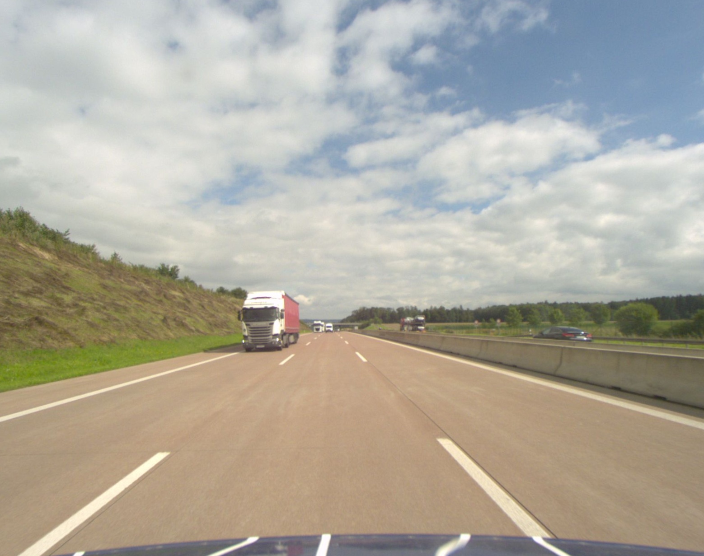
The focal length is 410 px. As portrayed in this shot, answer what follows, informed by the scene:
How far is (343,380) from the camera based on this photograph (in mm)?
11998

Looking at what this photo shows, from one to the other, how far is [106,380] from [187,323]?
3057 centimetres

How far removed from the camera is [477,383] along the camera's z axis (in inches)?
423

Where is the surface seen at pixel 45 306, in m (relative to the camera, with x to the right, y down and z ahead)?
(-18.66, 1.72, 23.78)

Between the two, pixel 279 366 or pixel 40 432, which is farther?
pixel 279 366

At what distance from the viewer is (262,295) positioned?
27333mm

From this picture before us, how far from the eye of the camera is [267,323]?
25.5 meters

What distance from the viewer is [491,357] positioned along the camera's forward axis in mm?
15838

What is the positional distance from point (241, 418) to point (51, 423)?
11.6ft

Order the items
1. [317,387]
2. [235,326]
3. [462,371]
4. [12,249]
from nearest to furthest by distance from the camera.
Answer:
[317,387], [462,371], [12,249], [235,326]

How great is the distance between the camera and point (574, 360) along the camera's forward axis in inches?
419

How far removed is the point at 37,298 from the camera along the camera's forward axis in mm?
24202

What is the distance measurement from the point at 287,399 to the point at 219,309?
63784 mm

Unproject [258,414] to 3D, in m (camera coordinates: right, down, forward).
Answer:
(-1.82, 2.63, 7.54)

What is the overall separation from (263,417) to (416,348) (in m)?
20.1

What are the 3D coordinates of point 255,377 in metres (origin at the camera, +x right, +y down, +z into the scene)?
(-3.20, 3.30, 12.99)

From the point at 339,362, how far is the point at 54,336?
15435 millimetres

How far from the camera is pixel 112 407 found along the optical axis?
8492 millimetres

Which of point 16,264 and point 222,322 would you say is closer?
point 16,264

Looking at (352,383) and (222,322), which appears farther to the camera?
(222,322)

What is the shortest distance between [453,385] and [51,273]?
33.0 metres

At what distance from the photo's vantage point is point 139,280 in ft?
163

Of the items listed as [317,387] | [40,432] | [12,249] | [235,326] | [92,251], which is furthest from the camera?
[235,326]
